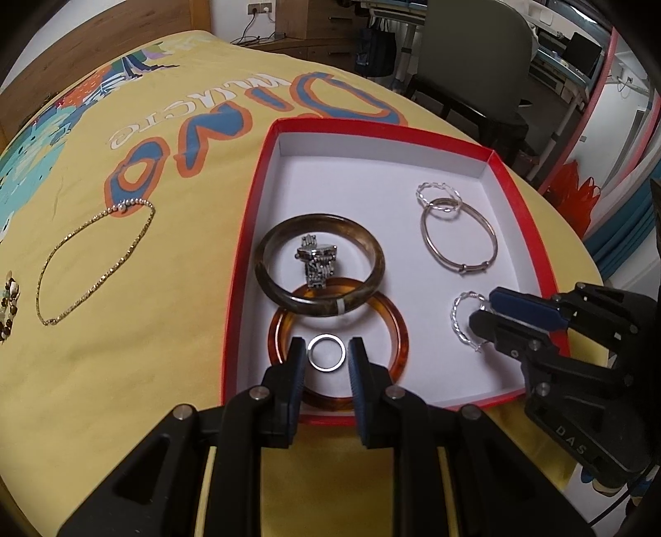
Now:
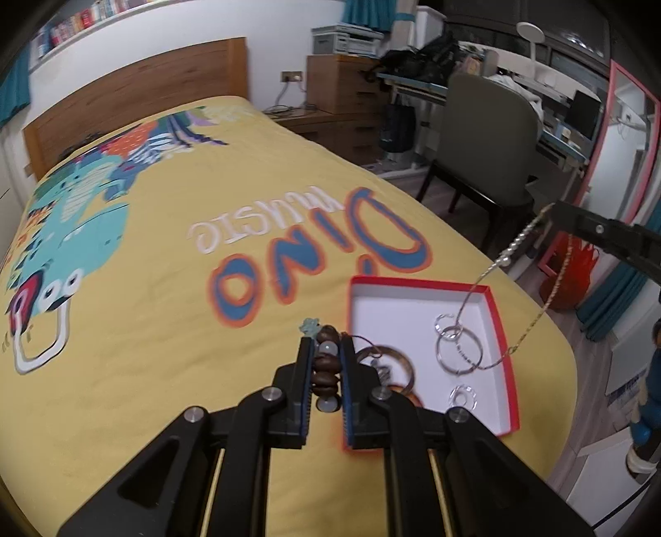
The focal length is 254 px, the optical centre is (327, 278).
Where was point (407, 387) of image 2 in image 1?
[369, 282]
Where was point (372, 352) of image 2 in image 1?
[305, 229]
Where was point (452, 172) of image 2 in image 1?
[435, 85]
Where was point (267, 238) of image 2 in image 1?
[186, 117]
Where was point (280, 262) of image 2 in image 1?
[194, 134]
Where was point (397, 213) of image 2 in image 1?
[361, 89]
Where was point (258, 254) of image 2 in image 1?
[170, 132]
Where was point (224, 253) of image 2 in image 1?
[134, 142]
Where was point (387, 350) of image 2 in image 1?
[332, 224]
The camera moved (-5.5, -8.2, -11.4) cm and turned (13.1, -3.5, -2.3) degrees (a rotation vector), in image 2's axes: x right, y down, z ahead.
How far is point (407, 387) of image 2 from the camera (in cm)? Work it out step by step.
In image 1: (369, 282)
Lens distortion: too large to triangulate
Depth ≈ 24.5 cm
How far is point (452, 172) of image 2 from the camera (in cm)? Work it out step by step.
In image 1: (435, 85)
Lens distortion: too large to triangulate
Depth ≈ 87.1 cm
